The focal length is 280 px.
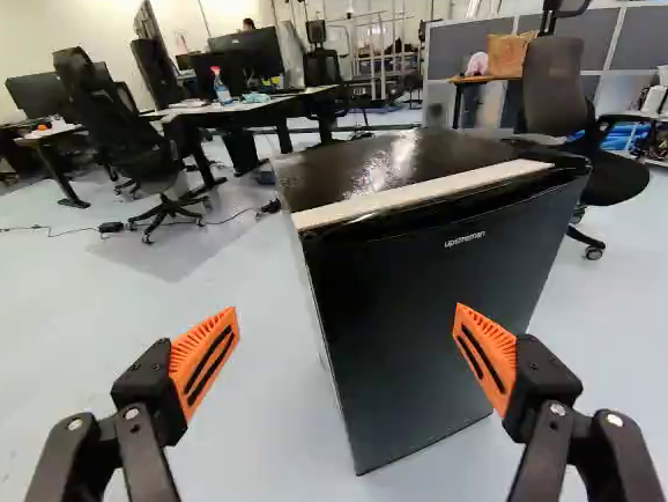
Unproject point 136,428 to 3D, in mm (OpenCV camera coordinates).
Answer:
(-71, 65, 101)

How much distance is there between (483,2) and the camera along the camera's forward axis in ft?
10.135

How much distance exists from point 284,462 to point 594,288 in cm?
144.6

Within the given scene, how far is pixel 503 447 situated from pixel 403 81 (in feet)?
20.304

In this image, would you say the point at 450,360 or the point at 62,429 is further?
the point at 450,360

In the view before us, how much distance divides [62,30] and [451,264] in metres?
6.746

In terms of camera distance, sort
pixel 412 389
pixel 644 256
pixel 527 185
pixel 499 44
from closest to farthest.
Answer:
1. pixel 527 185
2. pixel 412 389
3. pixel 644 256
4. pixel 499 44

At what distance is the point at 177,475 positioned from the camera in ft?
2.633

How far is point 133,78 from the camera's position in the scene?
16.598ft

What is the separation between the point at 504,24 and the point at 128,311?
360.0cm

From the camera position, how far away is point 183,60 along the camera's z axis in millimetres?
5196

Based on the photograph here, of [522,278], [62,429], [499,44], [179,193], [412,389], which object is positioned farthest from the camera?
[179,193]

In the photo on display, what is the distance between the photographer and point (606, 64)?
250.2 centimetres

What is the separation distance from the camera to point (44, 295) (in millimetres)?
1660

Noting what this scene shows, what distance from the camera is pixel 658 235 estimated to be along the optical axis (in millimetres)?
1424

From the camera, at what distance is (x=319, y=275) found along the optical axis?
366mm

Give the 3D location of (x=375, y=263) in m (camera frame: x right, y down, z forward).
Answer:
(0.057, 0.017, 0.378)

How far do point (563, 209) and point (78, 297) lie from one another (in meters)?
2.183

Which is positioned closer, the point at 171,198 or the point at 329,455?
the point at 329,455

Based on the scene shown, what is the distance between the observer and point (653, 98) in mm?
1997

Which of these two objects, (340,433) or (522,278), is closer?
(522,278)

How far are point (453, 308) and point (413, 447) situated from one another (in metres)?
0.527

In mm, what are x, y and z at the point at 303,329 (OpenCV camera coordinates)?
(-131, 339, 1196)
